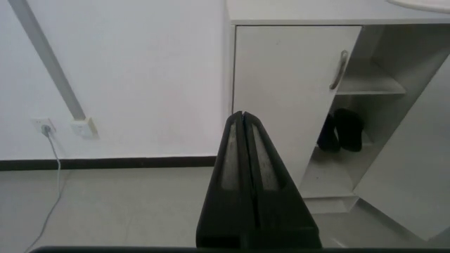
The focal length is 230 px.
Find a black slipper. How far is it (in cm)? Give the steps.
Position in the image: (349, 122)
Edges: (337, 130), (362, 130)
Apparent size = 362 - 337 = 25 px
Real size ≈ 8.4 cm
Distance = focal length * real size / apparent size = 230 * 8.4 / 25 = 77.3 cm
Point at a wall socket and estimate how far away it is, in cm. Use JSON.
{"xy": [38, 122], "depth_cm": 91.8}
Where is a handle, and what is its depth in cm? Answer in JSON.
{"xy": [344, 53], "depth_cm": 47.0}
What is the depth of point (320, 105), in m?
0.562
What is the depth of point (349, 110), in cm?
86.2
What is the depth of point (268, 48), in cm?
45.0
